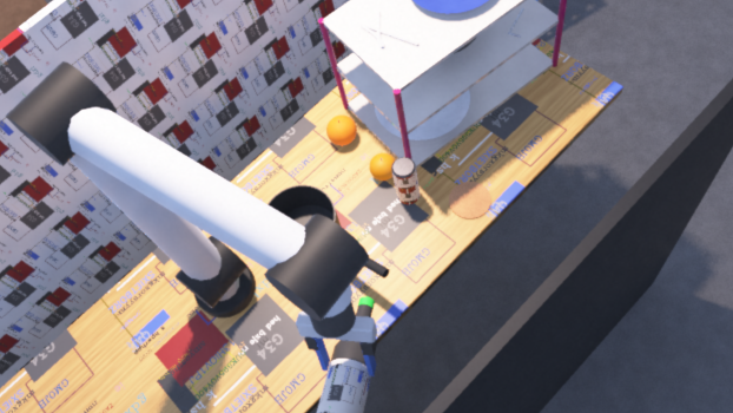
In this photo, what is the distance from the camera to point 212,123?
1863mm

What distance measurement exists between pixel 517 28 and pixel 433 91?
25.4 cm

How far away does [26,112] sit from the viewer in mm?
965

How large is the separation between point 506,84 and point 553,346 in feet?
2.168

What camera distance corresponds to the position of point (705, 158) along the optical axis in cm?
136.0

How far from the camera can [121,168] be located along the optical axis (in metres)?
0.986

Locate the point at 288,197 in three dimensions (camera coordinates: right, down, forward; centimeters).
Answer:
(-18.4, -2.1, 160.6)

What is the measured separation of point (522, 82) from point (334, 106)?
477 millimetres

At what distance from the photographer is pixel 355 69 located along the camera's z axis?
1.619m

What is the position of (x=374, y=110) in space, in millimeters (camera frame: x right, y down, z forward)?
(19, -244, 1747)

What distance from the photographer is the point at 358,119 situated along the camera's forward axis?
5.755 ft

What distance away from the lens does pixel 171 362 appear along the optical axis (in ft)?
4.997

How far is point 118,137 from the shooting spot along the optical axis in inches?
38.79

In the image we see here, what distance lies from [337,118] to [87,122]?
77.9cm

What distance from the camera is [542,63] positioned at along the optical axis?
1.738 m

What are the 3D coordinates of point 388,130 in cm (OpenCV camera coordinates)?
(5.3, -18.7, 169.3)
